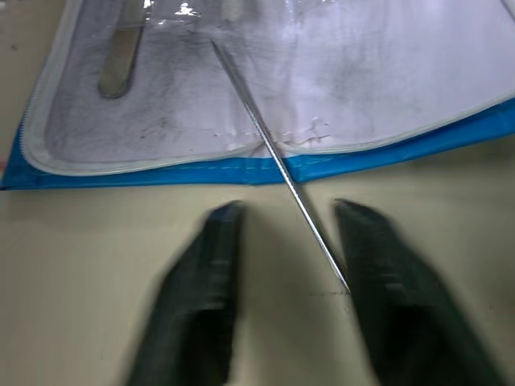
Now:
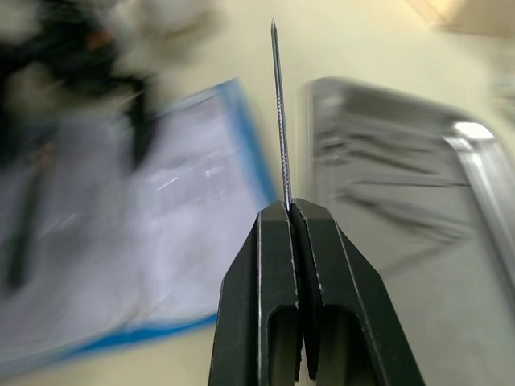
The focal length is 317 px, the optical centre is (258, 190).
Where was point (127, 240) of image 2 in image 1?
[261, 47]
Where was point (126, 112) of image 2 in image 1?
out of view
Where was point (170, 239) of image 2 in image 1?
[327, 43]
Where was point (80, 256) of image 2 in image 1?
[195, 66]
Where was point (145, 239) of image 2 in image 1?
[287, 45]
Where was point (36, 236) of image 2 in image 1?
[141, 39]
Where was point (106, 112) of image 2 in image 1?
out of view
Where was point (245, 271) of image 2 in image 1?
on the gripper
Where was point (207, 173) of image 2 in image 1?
out of view
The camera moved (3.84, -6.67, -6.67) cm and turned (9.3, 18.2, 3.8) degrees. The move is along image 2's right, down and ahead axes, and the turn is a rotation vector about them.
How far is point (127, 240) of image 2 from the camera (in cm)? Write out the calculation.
Match in image 1: (261, 47)
Lens distortion: small
Without the rotation = (261, 47) rotated by (-9.3, -18.2, -3.8) degrees = (152, 103)
Parallax in y = 103 - 240 = -137 px
Pixels from centre = 103 - 190 = -87 px
Depth = (focal length × move down - pixels from centre × move ahead) / parallax = (317 × (-6.67) - (-87) × (-6.67)) / (-137) = (-2114.39 - 580.29) / (-137) = -2694.68 / (-137) = 19.7 cm
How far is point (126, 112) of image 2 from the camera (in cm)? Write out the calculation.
Match in image 1: out of view, so can't triangulate
Estimated depth ≈ 24.9 cm
